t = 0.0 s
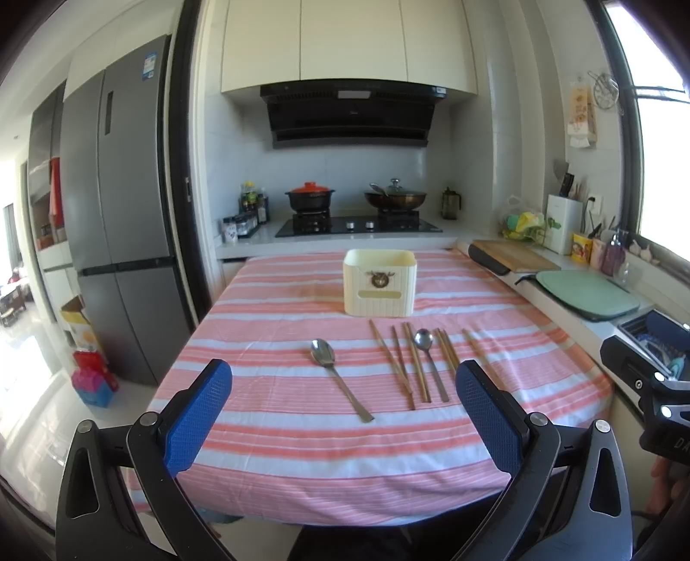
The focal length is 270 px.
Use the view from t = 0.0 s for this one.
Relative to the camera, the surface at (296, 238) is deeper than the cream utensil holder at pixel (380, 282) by 516 mm.
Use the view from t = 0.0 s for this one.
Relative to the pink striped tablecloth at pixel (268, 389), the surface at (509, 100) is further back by 466 mm.
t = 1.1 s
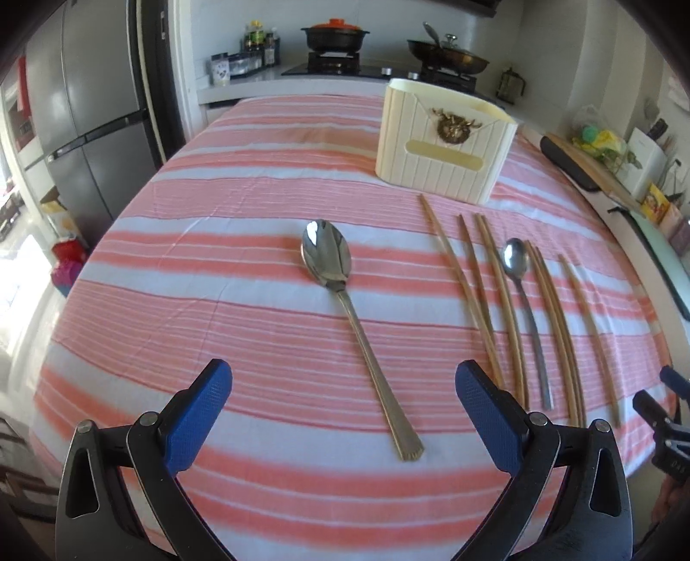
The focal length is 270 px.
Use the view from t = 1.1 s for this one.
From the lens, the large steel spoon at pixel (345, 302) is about 202 mm away.
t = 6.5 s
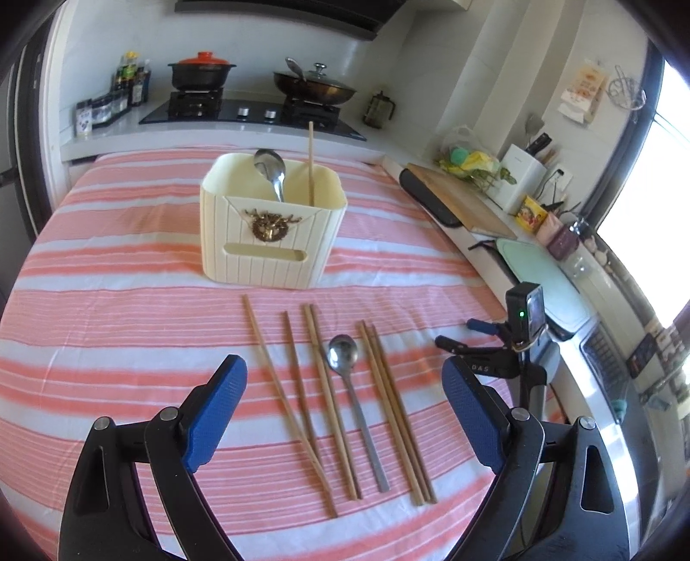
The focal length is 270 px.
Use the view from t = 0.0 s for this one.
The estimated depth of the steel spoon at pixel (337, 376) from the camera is 427 mm.
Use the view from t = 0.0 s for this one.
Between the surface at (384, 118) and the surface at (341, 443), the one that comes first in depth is the surface at (341, 443).
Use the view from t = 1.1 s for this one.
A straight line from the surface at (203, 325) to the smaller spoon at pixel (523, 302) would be 283 mm long.
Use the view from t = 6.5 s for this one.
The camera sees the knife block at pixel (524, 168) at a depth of 720 mm.
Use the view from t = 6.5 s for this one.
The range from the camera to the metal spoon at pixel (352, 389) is 269 mm.
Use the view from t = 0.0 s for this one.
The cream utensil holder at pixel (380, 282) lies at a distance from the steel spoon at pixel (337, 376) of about 227 mm.
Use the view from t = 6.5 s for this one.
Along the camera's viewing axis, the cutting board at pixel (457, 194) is 642 mm out.
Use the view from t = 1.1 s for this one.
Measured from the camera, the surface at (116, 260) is 215 mm away.
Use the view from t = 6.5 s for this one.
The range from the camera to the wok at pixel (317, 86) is 685 mm.
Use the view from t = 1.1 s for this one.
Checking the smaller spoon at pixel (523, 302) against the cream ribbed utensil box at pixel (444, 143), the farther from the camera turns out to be the cream ribbed utensil box.
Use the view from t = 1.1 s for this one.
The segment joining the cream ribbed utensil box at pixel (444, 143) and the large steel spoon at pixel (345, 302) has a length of 214 mm.
